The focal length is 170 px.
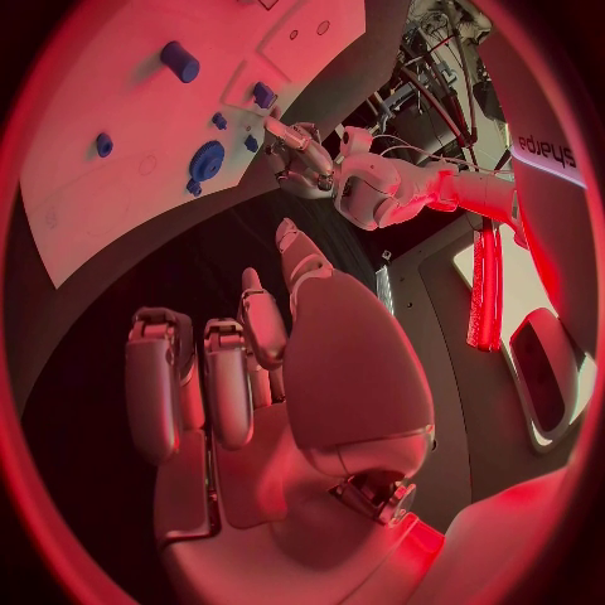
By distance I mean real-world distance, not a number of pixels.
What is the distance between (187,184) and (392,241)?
3.15 metres

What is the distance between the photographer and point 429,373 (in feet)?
4.33

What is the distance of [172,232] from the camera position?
0.29m

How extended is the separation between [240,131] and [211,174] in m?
0.08

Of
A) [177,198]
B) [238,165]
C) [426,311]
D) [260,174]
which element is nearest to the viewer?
[177,198]

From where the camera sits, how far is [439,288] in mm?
1741

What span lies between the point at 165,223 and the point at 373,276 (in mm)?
3109

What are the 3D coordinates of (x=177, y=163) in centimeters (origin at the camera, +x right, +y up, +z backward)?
(-16.6, 15.3, -16.8)

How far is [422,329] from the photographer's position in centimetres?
163.7

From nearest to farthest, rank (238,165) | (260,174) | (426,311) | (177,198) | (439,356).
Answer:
1. (177,198)
2. (238,165)
3. (260,174)
4. (439,356)
5. (426,311)

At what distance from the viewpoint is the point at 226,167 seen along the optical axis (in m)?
0.28

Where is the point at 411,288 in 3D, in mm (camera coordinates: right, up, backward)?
(1632, 164, -2116)

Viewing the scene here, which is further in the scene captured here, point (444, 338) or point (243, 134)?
point (444, 338)

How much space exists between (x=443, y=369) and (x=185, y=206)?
1997 millimetres

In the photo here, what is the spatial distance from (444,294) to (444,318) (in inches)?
12.49

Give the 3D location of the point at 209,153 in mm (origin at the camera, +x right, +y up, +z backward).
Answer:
(-131, 178, -196)

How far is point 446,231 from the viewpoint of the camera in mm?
2131

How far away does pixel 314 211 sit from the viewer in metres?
1.64

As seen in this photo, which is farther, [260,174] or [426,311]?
[426,311]

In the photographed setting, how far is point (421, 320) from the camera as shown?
5.610 feet

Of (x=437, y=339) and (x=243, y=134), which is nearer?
(x=243, y=134)

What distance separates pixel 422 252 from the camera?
2327mm

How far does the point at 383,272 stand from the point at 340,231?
1186mm
